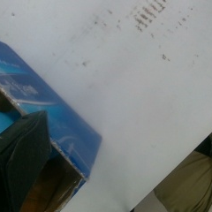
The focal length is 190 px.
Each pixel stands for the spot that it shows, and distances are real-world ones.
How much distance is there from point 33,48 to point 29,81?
0.106 m

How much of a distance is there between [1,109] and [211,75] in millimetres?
365

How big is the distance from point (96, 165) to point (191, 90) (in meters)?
0.225

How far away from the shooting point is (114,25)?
344 millimetres

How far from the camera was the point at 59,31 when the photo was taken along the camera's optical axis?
0.348 meters

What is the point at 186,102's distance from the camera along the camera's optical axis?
13.79 inches

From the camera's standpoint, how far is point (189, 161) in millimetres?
504

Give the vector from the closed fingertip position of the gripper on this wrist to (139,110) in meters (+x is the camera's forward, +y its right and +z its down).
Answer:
(0.241, 0.049, 0.001)

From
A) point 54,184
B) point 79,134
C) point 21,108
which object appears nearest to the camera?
point 21,108

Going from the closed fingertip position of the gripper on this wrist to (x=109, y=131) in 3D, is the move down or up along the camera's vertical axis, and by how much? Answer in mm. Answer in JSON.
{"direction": "down", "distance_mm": 39}

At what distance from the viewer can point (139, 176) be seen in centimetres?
36.3

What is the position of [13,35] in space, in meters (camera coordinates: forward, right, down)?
(0.352, -0.168, -0.128)

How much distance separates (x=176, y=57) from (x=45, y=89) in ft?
0.773

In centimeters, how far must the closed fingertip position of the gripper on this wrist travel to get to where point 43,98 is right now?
18.6

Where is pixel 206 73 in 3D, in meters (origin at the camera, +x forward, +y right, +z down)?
(0.345, 0.184, -0.059)

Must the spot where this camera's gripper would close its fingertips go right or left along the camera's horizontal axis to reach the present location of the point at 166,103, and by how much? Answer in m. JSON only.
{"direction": "right", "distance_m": 0.099}

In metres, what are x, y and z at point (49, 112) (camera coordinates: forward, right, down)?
(0.241, -0.071, 0.008)

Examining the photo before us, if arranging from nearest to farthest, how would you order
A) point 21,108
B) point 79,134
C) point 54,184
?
1. point 21,108
2. point 79,134
3. point 54,184

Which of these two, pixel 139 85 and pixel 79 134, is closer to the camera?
pixel 79 134

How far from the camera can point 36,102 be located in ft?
0.774

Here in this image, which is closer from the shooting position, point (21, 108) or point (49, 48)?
point (21, 108)

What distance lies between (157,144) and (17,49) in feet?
1.023

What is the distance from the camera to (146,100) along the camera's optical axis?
352 millimetres

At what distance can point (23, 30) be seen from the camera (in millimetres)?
351

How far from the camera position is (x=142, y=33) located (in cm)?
34.3

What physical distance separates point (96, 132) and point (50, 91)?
111mm

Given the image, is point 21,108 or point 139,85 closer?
point 21,108
